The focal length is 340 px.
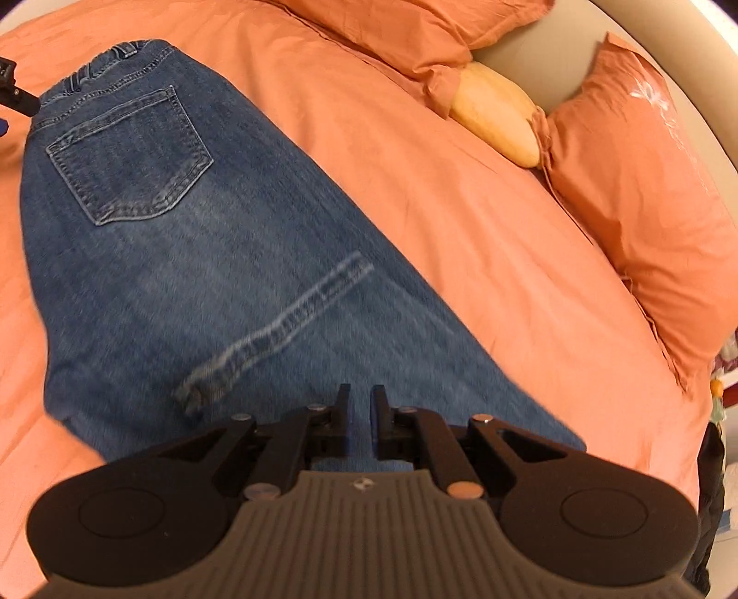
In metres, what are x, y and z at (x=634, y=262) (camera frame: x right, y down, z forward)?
(0.503, -0.097, 0.498)

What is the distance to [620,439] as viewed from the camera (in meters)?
0.337

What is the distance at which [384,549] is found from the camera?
42 millimetres

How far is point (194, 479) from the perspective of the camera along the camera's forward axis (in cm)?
5.5

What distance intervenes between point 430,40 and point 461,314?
0.501m

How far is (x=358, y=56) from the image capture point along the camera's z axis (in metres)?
0.501

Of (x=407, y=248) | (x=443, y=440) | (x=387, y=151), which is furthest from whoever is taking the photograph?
(x=387, y=151)

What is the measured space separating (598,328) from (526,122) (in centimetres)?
39.2

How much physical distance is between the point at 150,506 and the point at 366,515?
3.9cm

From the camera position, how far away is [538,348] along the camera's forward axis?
1.115 ft

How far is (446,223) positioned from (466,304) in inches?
3.97

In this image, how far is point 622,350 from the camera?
0.419 meters

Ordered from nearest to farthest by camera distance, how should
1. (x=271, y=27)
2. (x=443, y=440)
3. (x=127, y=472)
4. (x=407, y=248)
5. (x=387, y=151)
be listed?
1. (x=127, y=472)
2. (x=443, y=440)
3. (x=407, y=248)
4. (x=387, y=151)
5. (x=271, y=27)

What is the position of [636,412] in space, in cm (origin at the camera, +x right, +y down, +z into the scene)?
(39.7, 14.5, 37.6)

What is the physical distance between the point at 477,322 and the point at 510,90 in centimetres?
54.7

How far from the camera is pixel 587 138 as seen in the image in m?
0.478

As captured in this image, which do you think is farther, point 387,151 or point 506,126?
point 506,126

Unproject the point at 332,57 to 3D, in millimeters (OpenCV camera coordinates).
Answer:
(-60, -438, 467)

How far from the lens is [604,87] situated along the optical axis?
0.455 m

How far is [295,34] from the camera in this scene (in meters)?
0.474

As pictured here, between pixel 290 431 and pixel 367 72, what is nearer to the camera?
pixel 290 431

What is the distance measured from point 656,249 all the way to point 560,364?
386 mm

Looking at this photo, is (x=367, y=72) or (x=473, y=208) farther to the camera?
(x=367, y=72)
